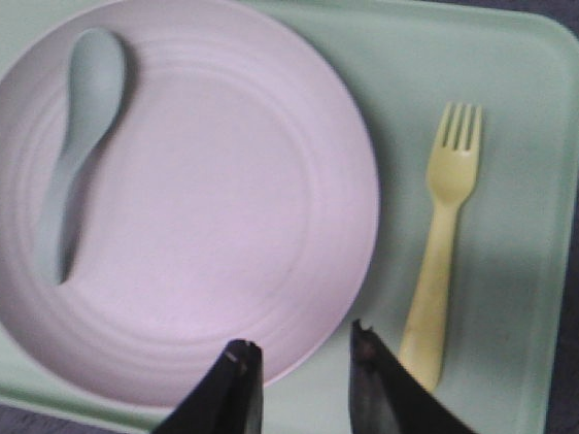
**If a curtain were drawn across the photo starting from the left edge, would the grey-green spoon at (76,135) be hidden before the centre is?**
yes

**If this photo were flipped horizontally, which side would the tray at (504,124) be on, left or right?**
left

